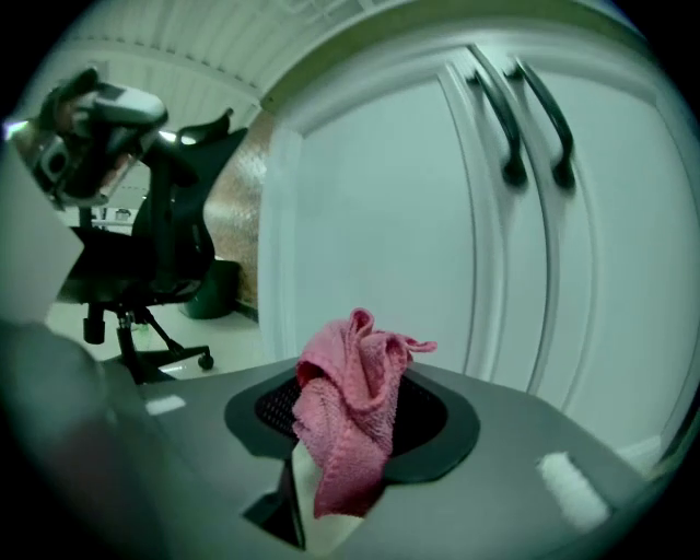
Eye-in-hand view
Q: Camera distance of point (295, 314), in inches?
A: 8.1 inches
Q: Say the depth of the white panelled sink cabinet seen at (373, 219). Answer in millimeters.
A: 141 millimeters
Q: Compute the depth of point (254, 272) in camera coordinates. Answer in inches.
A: 50.4 inches
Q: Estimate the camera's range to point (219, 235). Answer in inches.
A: 81.0 inches
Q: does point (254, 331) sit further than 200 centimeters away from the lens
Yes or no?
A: No
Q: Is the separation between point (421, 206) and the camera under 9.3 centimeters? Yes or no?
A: No
